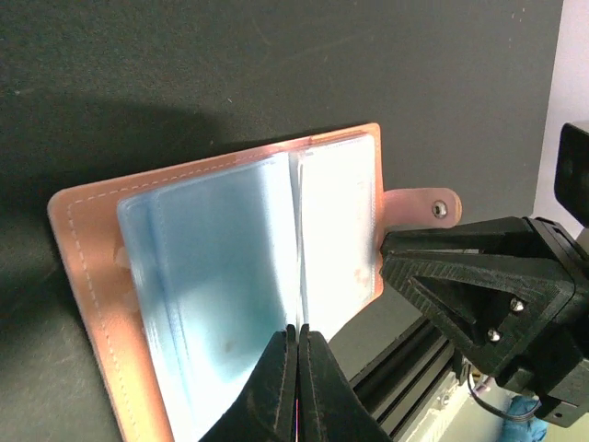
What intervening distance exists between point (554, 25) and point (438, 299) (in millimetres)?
513

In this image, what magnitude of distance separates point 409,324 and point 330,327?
0.405 ft

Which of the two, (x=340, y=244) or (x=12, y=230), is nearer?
(x=12, y=230)

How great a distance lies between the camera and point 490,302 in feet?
0.618

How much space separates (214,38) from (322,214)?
8.0cm

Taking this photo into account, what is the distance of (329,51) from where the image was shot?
0.524 feet

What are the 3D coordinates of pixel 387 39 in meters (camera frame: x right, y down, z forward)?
(0.050, -0.099, 0.193)

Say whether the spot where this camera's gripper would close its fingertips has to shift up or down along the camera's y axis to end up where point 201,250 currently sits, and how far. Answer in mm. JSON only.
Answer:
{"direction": "up", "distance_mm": 25}

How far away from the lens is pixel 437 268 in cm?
18.0

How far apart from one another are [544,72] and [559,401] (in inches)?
19.13

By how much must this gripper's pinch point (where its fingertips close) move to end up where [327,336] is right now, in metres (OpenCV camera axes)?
(0.015, 0.023, 0.084)

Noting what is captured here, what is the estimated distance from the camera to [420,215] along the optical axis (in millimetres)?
198

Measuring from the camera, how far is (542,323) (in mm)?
163

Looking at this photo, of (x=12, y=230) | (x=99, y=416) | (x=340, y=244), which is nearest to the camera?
(x=12, y=230)

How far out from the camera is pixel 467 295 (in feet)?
0.676

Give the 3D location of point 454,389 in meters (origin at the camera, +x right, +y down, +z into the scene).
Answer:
(0.168, 0.175, 0.380)

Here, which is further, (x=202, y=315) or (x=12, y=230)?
(x=202, y=315)

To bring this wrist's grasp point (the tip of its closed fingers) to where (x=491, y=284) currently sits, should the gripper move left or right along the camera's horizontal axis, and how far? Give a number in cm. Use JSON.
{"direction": "right", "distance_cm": 9.1}

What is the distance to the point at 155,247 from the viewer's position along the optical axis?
101 millimetres

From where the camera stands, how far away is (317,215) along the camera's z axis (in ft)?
0.517

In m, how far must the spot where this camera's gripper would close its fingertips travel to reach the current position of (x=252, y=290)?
0.043

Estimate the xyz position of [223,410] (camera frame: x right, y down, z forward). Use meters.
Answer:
(-0.027, 0.069, 0.134)

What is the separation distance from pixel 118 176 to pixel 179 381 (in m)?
0.067

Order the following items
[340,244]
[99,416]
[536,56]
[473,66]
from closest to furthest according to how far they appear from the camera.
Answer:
1. [99,416]
2. [340,244]
3. [473,66]
4. [536,56]

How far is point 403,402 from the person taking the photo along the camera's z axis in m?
0.292

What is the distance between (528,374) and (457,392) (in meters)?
0.261

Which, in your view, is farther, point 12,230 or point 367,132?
point 367,132
